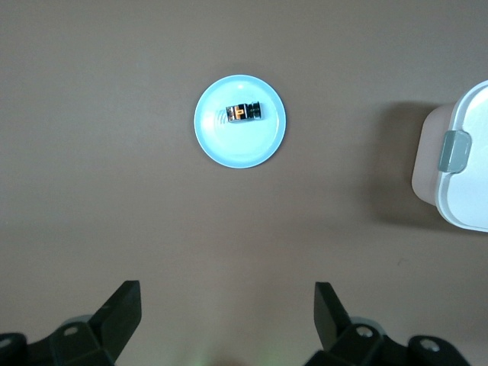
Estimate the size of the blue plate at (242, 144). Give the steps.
Real span ≈ 18.5 cm
Edge pixels: (240, 75), (240, 168)
Span in the image = 168 - 75 = 93 px
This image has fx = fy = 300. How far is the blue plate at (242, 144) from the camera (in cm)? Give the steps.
Distance = focal length · real span / span in the image = 300 · 18.5 / 93 = 59.7 cm
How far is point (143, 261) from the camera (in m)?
0.659
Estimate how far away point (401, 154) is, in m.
0.607
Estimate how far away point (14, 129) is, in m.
0.628
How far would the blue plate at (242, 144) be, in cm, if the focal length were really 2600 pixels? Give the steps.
Distance = focal length · real span / span in the image = 2600 · 18.5 / 93 = 517.2 cm
